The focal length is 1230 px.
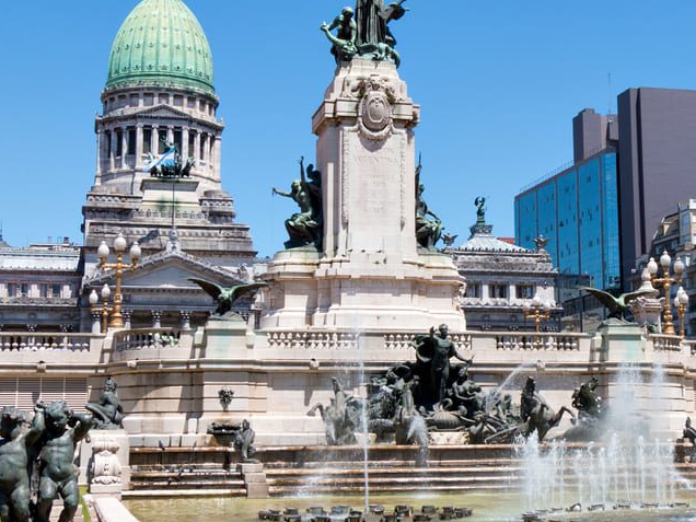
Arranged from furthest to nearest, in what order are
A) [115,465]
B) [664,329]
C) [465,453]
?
[664,329] → [465,453] → [115,465]

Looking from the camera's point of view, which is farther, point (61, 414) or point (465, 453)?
point (465, 453)

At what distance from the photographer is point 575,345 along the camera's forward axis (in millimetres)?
40855

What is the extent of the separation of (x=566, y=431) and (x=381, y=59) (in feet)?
52.9

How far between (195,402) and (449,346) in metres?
8.10

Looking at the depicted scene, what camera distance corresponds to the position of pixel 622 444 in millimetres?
36255

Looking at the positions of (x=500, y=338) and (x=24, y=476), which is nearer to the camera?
(x=24, y=476)

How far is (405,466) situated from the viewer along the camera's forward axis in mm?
32191

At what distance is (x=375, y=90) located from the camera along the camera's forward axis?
44446 millimetres

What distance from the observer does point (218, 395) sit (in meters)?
37.4

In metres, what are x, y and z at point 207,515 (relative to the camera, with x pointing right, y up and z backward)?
(-2.79, -5.09, -24.79)

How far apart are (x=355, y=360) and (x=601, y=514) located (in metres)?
14.7

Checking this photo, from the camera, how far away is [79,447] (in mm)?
32052

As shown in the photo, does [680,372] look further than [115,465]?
Yes

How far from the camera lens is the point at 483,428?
115ft

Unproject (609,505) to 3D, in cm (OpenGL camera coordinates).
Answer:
(579, -542, -2690)

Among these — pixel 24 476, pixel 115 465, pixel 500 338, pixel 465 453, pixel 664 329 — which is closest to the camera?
pixel 24 476

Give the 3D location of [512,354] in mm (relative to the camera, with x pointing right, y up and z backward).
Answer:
(5435, -3071, -40200)

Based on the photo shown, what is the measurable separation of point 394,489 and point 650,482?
7.58 metres

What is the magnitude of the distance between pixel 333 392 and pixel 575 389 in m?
8.20

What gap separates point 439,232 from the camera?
45773 mm

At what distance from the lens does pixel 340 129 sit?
1746 inches

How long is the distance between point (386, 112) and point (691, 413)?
15.2 metres
